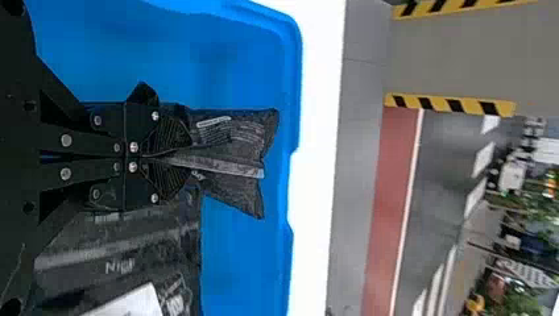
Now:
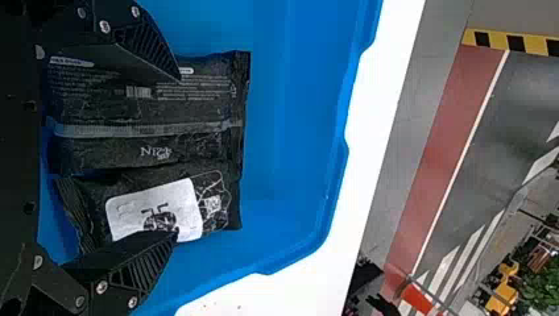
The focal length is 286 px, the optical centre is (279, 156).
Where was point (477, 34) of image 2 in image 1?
[395, 97]
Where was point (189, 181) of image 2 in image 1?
[151, 285]
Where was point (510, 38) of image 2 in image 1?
[421, 99]
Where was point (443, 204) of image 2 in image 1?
[402, 250]
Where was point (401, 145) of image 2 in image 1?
[351, 199]
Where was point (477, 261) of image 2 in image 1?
[446, 301]
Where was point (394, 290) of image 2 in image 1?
out of view
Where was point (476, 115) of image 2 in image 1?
[410, 163]
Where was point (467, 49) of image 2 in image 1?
[390, 109]
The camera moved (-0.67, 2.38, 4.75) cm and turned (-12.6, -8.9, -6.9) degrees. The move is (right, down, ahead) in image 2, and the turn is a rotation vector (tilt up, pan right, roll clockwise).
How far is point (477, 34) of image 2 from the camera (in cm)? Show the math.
Same point in image 1: (395, 97)
Lens distortion: small
Without the rotation = (395, 97) rotated by (12.6, 8.9, 6.9) degrees = (473, 39)
Parallax in y = 39 - 34 = 5 px, too small to triangulate
Depth by eye ~ 181.8 cm
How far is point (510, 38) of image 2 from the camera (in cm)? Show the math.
Same point in image 1: (421, 99)
Lens distortion: small
Without the rotation = (421, 99) rotated by (12.6, 8.9, 6.9) degrees = (506, 44)
Parallax in y = 44 - 38 = 6 px, too small to triangulate
Depth by eye ~ 168.6 cm
